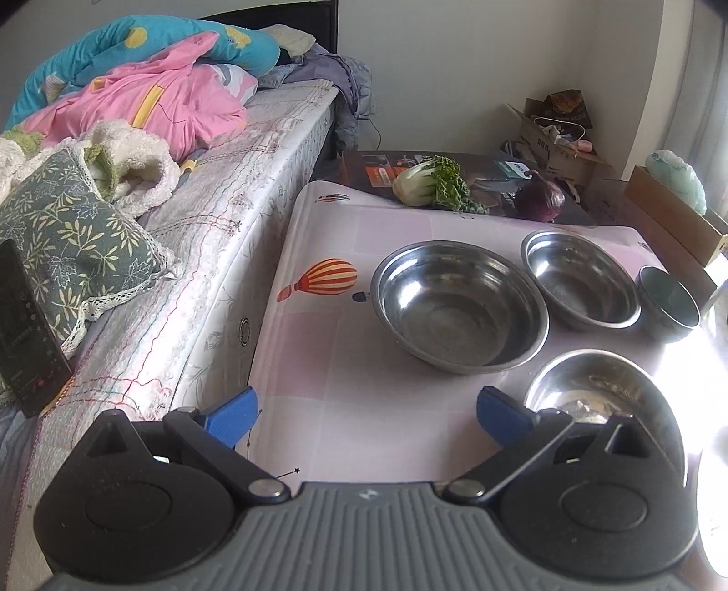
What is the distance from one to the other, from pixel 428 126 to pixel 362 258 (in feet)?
4.872

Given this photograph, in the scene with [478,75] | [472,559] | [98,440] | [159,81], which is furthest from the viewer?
[478,75]

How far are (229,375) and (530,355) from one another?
0.349 meters

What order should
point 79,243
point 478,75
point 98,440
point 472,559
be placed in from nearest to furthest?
point 472,559 → point 98,440 → point 79,243 → point 478,75

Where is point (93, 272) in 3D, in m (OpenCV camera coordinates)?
(-0.262, -0.034, 0.244)

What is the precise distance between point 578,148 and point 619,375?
1.415 metres

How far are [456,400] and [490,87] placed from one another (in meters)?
1.696

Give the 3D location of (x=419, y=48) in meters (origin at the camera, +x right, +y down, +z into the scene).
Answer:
(0.250, -1.247, 1.259)

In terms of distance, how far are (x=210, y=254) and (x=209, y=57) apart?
74.6cm

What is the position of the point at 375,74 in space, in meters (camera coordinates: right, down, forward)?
(0.039, -1.144, 1.374)

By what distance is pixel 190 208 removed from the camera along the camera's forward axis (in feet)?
1.254

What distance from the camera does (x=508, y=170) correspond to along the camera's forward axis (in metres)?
0.729

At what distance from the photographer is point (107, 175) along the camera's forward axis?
13.28 inches

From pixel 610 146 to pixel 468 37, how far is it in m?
0.837

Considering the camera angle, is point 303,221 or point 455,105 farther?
point 455,105

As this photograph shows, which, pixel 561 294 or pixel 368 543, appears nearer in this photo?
pixel 368 543

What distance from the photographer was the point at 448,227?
0.439 metres

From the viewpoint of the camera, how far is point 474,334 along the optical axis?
313mm

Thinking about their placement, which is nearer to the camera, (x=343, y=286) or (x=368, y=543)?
(x=368, y=543)

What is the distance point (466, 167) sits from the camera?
723 millimetres

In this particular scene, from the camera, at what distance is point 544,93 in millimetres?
1313

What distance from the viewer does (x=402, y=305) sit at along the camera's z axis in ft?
1.063

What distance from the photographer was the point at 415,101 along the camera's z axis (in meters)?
1.461
